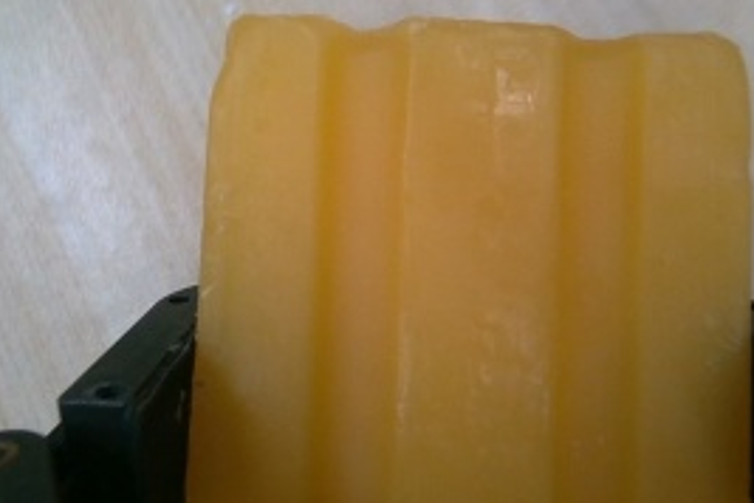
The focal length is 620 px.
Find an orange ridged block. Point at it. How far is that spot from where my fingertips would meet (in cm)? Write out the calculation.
Where the fingertips would meet: at (440, 306), depth ≈ 11.2 cm
Orange ridged block: at (473, 315), depth ≈ 7.3 cm
Ahead = object depth - fingertip depth = 7.3 - 11.2 = -3.9 cm
Right of the fingertips ≈ 0.1 cm
Down from the fingertips ≈ -0.1 cm
Distance = sqrt(ahead^2 + right^2 + down^2) = sqrt((-3.9)^2 + 0.1^2 + (-0.1)^2) = 3.9 cm
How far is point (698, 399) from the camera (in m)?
0.075
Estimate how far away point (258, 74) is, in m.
0.077
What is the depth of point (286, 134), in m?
0.076
